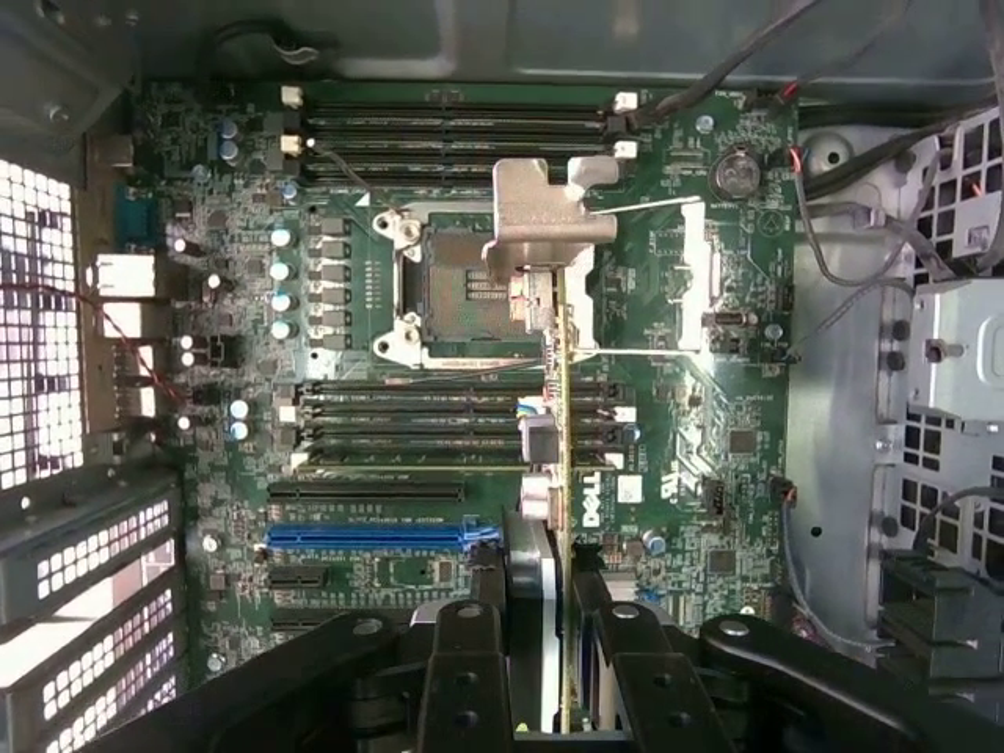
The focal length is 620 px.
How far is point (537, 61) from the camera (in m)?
0.261
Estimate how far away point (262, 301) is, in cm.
28.2
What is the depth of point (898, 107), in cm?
29.5
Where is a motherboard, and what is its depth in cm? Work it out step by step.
Pixel: (361, 369)
Edges: (172, 380), (786, 375)
Span in pixels = sqrt((786 - 172)^2 + (380 - 375)^2) = 614 px
Real span ≈ 28.6 cm
Depth = focal length * real span / span in pixels = 620 * 28.6 / 614 = 28.9 cm
